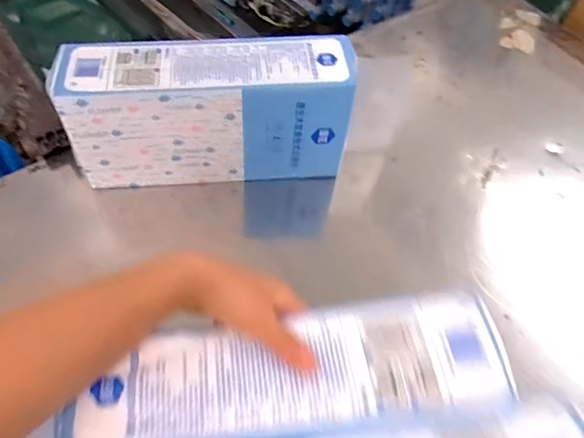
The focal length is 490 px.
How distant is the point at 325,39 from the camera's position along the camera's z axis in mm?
573

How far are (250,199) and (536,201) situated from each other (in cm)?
39.6

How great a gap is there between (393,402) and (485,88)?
0.60 meters

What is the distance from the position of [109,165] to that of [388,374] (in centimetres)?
42.0

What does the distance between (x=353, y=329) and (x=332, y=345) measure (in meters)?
0.02

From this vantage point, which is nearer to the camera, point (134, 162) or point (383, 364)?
point (383, 364)

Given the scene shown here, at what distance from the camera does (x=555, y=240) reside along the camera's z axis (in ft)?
2.23

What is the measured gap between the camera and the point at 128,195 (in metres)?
0.65

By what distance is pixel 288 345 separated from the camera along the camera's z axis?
36.5 cm

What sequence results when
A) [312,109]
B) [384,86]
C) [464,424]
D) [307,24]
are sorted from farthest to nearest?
[307,24], [384,86], [312,109], [464,424]

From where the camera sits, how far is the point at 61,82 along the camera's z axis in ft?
1.66

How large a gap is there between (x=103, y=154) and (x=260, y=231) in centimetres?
26.1

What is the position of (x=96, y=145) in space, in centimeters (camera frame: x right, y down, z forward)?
(-23.1, -8.7, 56.6)

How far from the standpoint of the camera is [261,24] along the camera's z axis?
2.01 meters

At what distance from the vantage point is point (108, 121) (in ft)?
1.74

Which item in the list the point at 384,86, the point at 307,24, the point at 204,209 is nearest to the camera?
the point at 384,86

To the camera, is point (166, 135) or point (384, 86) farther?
point (384, 86)

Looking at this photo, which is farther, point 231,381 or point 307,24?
point 307,24

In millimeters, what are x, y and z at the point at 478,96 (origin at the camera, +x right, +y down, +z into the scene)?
(287, -190, 767)

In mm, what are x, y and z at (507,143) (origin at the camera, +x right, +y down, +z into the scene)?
(310, -109, 717)

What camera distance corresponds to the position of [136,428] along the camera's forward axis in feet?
1.07

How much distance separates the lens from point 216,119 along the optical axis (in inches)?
21.42
